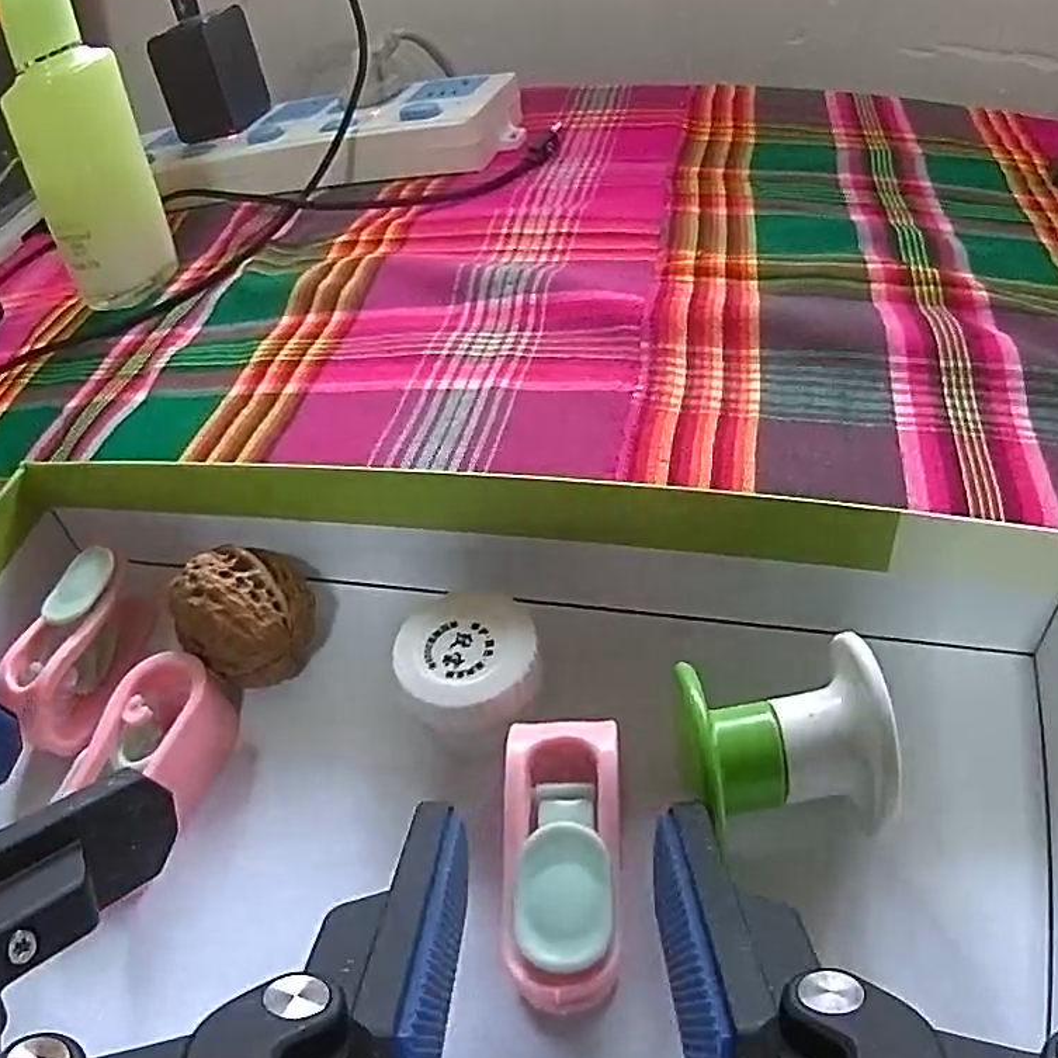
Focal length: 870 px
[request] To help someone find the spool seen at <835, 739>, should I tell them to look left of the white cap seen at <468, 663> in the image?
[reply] no
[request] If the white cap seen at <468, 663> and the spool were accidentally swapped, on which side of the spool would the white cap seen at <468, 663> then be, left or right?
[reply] right
